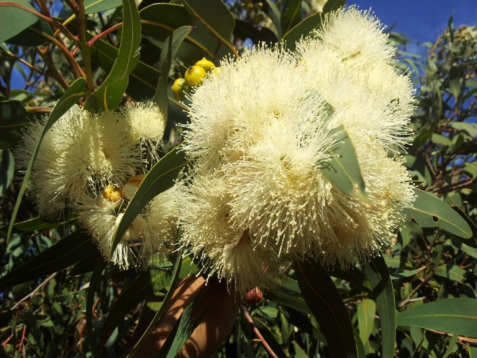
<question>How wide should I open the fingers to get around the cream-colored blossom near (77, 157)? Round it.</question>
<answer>0.06 meters</answer>
